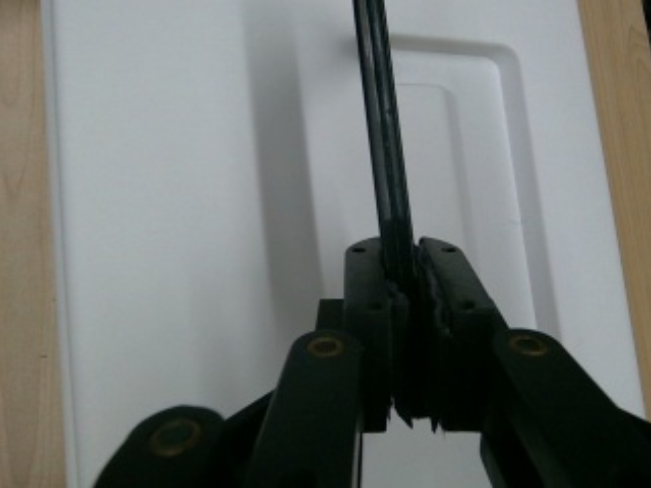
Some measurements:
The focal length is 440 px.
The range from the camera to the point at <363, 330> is 7.8 cm.
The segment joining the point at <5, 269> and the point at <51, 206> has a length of 3.8 cm.
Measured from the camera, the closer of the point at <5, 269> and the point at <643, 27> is the point at <5, 269>.
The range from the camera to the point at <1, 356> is 23.1 cm.
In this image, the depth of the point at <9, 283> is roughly 23.6 cm.
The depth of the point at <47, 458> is 23.0 cm.
